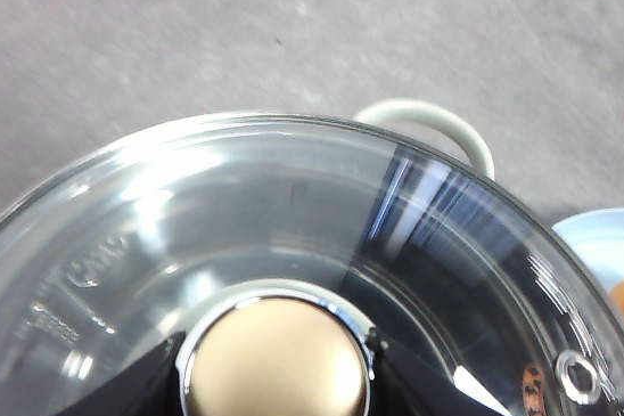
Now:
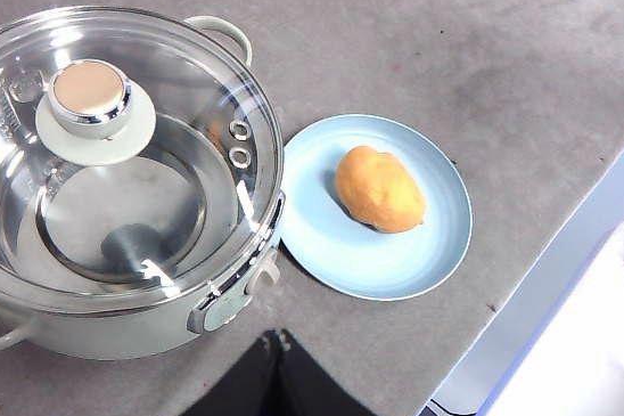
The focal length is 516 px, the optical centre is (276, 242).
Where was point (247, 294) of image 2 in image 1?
out of view
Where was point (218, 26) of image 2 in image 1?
[419, 116]
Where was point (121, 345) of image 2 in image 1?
out of view
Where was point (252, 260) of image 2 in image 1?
out of view
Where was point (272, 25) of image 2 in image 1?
[434, 71]
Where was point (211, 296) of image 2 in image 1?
out of view
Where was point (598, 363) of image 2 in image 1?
out of view
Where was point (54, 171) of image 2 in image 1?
hidden
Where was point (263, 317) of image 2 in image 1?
out of view
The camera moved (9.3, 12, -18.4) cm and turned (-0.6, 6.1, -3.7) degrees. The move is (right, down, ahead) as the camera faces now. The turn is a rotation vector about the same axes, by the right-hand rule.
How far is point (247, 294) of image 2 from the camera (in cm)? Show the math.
Same point in image 1: out of view, so can't triangulate
Depth ≈ 38.6 cm
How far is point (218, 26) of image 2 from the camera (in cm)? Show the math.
Same point in image 1: (419, 116)
Lens distortion: small
Corrected for the turn = (419, 116) rotated by (0.6, -6.1, 3.7) degrees = (369, 121)
Disparity in x = 369 - 218 = 151 px
Pixels from centre = 369 - 276 = 93 px
Depth = (focal length · move right - pixels from centre · move ahead) / disparity = (516 · 9.3 - 93 · (-18.4)) / 151 = (4798.8 - (-1711.2)) / 151 = 6510 / 151 = 43.1 cm
